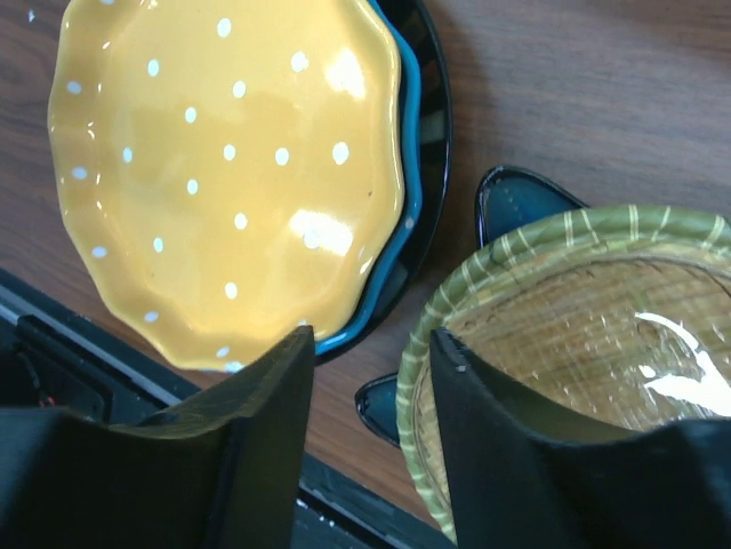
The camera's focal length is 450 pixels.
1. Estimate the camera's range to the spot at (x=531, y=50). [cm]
20.1 cm
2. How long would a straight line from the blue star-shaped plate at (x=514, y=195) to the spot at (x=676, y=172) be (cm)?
7.3 cm
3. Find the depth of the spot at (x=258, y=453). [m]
0.080 m
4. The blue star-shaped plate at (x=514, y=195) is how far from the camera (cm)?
17.9 cm
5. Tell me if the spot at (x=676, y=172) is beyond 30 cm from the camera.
no
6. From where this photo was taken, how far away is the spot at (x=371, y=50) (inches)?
6.1 in
